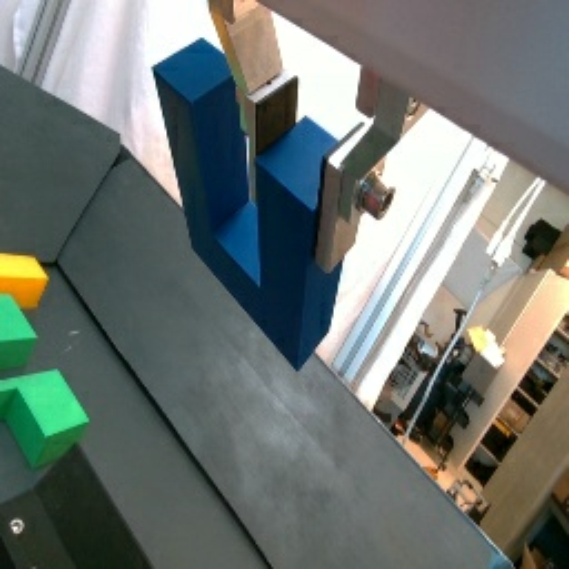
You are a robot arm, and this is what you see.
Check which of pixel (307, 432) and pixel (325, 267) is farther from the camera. Pixel (307, 432)
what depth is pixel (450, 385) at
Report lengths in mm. 3754 mm
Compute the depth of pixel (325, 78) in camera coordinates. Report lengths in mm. 601 mm
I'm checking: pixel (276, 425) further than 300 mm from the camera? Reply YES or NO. YES
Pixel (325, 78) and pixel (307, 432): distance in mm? 440 mm
